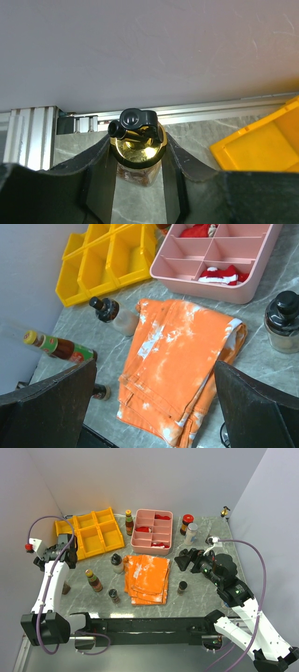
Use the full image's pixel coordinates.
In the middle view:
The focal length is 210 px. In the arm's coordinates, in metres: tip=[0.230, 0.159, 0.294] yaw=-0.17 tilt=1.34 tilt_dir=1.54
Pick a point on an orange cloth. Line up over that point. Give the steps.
Orange cloth: pixel (173, 372)
Where the gripper would land: (240, 406)
Gap right in the picture ≈ -0.117 m
Gap up in the picture ≈ 0.071 m
Picture right, in the arm's axes = (cos(yaw), sin(yaw)) = (cos(-0.17), sin(-0.17)) = (0.986, -0.169)
Picture up, in the arm's axes = (-sin(yaw), cos(yaw)) = (0.169, 0.986)
Move = gap right × picture right + gap up × picture up = -0.117 × (0.986, -0.169) + 0.071 × (0.169, 0.986) = (-0.103, 0.090) m
Target = tip + move = (0.230, 0.159) + (-0.103, 0.090) = (0.127, 0.249) m
Length of the move = √((-0.103)² + 0.090²) = 0.137 m
Lined up to begin with (within 0.02 m)? 0.137 ≥ 0.02, so no
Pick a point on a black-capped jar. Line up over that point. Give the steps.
Black-capped jar: pixel (288, 321)
Where the gripper would land: (240, 406)
Gap right in the picture ≈ 0.099 m
Gap up in the picture ≈ 0.091 m
Picture right, in the arm's axes = (cos(yaw), sin(yaw)) = (cos(-0.17), sin(-0.17)) = (0.986, -0.169)
Picture up, in the arm's axes = (-sin(yaw), cos(yaw)) = (0.169, 0.986)
Move = gap right × picture right + gap up × picture up = 0.099 × (0.986, -0.169) + 0.091 × (0.169, 0.986) = (0.113, 0.073) m
Target = tip + move = (0.230, 0.159) + (0.113, 0.073) = (0.343, 0.232) m
Length of the move = √(0.113² + 0.073²) = 0.135 m
Lined up to begin with (within 0.02 m)? 0.135 ≥ 0.02, so no
